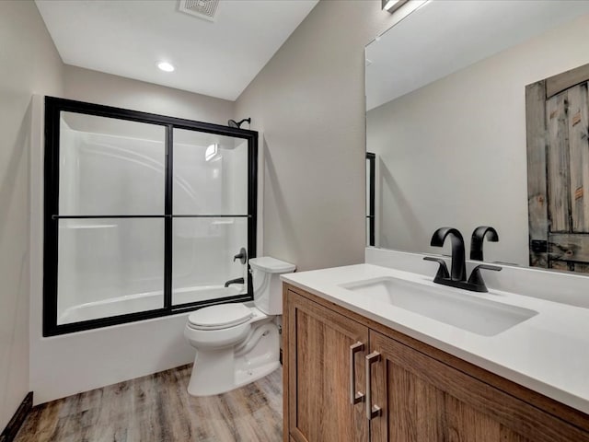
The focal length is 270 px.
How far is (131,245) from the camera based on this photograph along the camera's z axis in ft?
8.43

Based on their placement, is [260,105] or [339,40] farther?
[260,105]

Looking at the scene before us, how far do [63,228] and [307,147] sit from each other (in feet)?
6.13

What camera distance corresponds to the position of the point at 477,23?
1.03m

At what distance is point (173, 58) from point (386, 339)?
275 cm

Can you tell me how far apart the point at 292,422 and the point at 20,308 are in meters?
1.64

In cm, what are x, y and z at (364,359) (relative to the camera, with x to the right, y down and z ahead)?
(19, 38, 76)

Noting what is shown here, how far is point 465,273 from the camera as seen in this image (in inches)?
38.6

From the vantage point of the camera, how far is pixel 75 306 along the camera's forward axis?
7.18ft

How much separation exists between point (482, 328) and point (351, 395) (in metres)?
0.46

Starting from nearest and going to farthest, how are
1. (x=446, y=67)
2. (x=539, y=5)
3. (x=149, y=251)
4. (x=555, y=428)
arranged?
(x=555, y=428) < (x=539, y=5) < (x=446, y=67) < (x=149, y=251)

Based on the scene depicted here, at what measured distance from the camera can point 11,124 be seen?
1.45 metres

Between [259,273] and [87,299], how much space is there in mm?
1543

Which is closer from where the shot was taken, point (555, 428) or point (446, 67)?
point (555, 428)

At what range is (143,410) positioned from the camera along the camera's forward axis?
1.59m

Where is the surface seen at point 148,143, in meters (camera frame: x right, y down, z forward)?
(-1.31, -0.70, 2.47)

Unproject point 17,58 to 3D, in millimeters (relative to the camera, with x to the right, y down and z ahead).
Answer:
(-1533, -898, 1518)

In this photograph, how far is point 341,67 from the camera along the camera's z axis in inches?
62.3

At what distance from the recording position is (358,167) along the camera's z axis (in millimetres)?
1472

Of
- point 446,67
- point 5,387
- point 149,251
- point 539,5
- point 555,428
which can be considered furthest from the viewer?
point 149,251

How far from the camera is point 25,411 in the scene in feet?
5.04

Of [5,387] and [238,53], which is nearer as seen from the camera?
[5,387]

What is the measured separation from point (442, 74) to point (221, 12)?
5.03 ft
